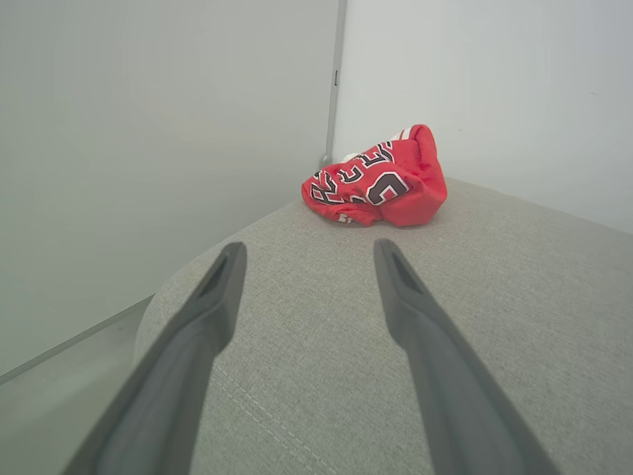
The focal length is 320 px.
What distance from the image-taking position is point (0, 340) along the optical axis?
450 mm

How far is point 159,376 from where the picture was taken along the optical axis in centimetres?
6.4

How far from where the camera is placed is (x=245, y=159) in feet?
2.256

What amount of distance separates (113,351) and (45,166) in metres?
0.355

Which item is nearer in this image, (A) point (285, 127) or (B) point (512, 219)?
(B) point (512, 219)

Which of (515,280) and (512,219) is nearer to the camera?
(515,280)

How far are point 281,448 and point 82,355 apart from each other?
0.521 m

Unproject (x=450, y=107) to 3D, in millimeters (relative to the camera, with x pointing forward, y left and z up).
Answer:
(696, -297, 289)

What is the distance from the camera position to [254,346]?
0.855ft

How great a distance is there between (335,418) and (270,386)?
0.052m

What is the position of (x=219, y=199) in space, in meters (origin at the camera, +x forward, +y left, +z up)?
(0.674, 0.200, 0.080)

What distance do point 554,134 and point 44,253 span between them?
885 millimetres

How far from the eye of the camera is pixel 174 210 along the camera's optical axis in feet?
1.967

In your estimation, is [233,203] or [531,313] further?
[233,203]

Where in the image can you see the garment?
(376, 180)

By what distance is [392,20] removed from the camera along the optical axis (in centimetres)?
69.6

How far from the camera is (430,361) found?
0.066 m

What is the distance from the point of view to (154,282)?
624mm
